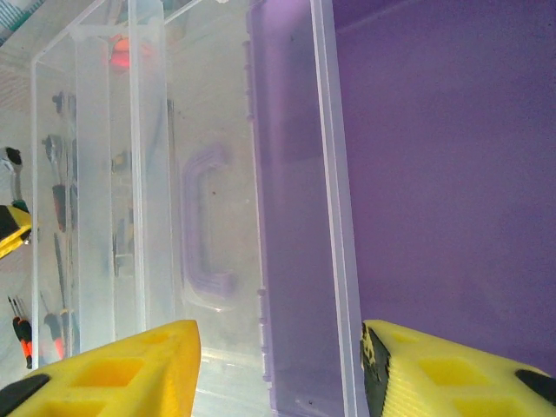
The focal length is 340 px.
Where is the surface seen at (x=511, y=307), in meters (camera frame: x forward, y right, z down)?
(0.181, 0.127, 0.053)

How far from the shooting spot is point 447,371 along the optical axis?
0.070 meters

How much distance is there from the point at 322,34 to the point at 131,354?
0.144 m

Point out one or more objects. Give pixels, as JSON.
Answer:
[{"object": "clear lid", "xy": [105, 174]}]

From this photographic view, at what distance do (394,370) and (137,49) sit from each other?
18.0cm

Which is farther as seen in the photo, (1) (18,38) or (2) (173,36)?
(1) (18,38)

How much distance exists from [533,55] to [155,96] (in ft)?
0.662

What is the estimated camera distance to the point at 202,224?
31.6 centimetres

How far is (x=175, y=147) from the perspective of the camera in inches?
13.52

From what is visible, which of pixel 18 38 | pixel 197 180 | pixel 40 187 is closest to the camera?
pixel 197 180

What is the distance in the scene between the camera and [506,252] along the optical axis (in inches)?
7.23

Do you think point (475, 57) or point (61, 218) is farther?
point (61, 218)

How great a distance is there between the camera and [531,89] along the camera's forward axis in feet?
0.594

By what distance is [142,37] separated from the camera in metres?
0.175

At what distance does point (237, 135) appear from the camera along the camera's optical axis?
0.297 meters

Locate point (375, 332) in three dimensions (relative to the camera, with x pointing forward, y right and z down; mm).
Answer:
(80, 24, 29)

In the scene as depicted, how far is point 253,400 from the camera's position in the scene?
27.5cm

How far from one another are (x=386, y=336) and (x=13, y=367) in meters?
0.688
